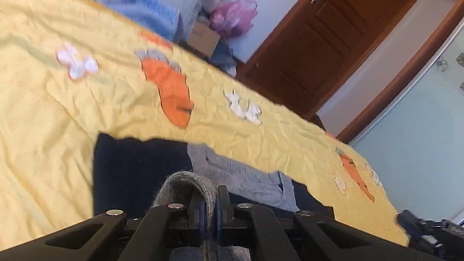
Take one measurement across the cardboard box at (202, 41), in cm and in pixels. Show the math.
Physical span ≈ 18.5 cm
Edges: (197, 52), (209, 28)
Span in the image = sqrt((209 - 197)^2 + (52 - 28)^2) = 27 px
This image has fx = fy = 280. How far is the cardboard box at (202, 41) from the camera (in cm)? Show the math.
Depth = focal length * physical span / span in the image = 280 * 18.5 / 27 = 191.9 cm
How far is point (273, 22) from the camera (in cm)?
218.8
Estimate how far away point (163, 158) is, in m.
0.324
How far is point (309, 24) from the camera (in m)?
2.147
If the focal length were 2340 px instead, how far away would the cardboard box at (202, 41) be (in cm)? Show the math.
Depth = focal length * physical span / span in the image = 2340 * 18.5 / 27 = 1603.3 cm
